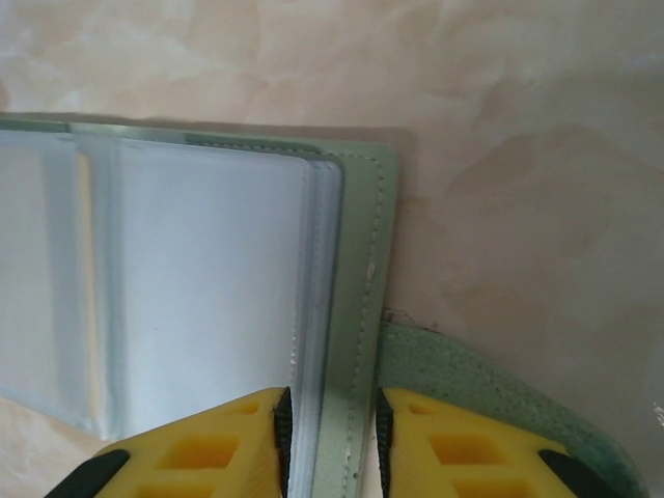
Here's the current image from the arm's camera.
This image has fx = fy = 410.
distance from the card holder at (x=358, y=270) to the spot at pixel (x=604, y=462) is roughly 6.7 cm
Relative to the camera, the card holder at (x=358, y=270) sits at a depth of 9.7 cm.
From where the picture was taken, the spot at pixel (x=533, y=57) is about 7.9 cm away.
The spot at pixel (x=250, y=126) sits 10.4 cm from the camera.
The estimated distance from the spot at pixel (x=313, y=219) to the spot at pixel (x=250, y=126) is 3.0 cm.
